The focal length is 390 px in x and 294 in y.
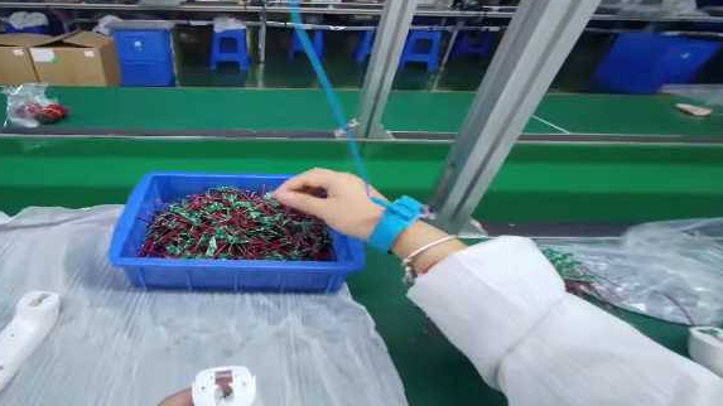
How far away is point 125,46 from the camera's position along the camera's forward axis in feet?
8.739

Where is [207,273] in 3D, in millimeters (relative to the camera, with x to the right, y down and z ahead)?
(-152, 94, 382)

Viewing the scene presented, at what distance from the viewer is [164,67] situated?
116.79 inches

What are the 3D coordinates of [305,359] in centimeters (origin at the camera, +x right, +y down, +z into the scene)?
(-5.2, 17.9, 36.7)

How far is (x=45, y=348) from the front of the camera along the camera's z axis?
12.13 inches

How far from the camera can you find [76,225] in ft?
1.380

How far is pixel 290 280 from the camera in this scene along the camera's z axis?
41.6 centimetres

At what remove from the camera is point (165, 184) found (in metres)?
0.460

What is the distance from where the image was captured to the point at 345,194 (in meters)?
0.350

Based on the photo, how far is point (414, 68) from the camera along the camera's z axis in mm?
5397

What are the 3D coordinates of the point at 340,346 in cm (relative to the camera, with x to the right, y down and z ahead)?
(-2.3, 16.9, 38.6)

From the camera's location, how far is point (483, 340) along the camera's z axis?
0.999 ft
